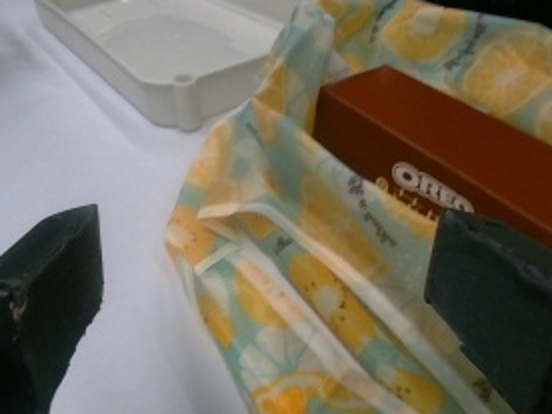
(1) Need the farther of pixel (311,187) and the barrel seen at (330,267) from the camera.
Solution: I can't spot any barrel.
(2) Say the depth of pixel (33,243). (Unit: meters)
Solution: around 0.074 m
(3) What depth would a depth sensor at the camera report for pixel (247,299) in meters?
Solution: around 0.186 m
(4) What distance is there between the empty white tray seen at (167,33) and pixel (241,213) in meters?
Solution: around 0.318 m
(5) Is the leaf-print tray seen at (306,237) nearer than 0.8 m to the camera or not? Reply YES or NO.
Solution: I can't tell, because I don't see any leaf-print tray.
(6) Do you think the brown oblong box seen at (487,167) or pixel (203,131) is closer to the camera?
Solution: the brown oblong box seen at (487,167)
